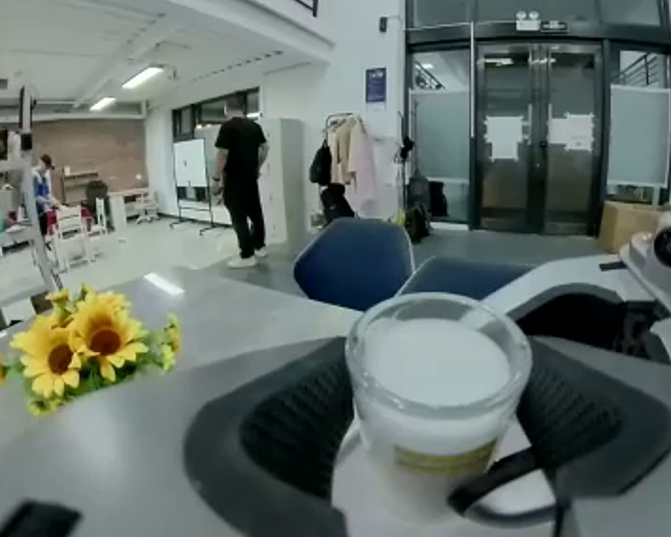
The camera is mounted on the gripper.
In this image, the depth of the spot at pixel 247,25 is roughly 8 feet.
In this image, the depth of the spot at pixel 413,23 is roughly 9 feet.
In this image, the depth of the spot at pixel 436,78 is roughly 10 feet.
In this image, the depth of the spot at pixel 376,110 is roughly 11 feet.
